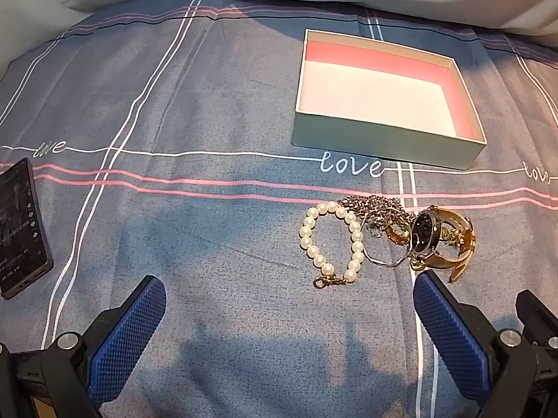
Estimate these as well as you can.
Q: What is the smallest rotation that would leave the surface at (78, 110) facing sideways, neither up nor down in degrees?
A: 90
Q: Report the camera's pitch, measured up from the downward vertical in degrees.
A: 30
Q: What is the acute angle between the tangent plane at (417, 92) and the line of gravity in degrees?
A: 86
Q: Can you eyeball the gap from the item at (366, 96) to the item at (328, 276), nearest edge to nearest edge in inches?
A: 2.3
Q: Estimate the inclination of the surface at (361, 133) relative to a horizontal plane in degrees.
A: 89
